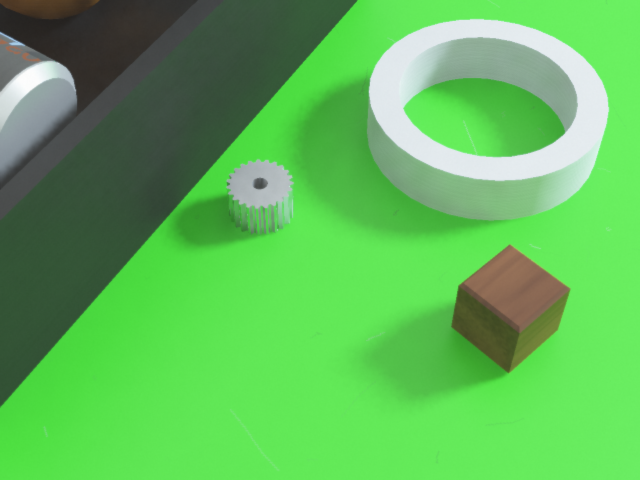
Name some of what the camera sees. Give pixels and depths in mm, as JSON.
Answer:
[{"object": "gear", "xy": [260, 197], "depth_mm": 406}, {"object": "cube", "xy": [509, 307], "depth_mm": 357}]

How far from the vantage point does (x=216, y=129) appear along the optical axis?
431mm

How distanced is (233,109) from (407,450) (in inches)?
6.63

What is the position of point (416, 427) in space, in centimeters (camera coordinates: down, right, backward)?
(6.6, 3.4, -35.9)

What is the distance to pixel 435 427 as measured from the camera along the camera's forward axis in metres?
0.359

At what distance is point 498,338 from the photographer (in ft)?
1.194

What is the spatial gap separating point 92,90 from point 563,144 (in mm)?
212

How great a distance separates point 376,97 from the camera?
1.423 ft

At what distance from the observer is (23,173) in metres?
0.335

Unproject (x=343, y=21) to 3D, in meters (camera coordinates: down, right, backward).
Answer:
(-0.108, 0.012, -0.505)

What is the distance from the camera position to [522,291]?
0.362m

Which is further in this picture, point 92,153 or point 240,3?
point 240,3

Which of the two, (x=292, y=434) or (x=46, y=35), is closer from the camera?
(x=292, y=434)

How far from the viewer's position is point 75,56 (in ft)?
1.584

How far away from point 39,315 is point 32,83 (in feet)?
0.269

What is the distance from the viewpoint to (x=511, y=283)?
36.4 cm

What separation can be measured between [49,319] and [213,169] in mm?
105

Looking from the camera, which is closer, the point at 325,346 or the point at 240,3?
the point at 325,346
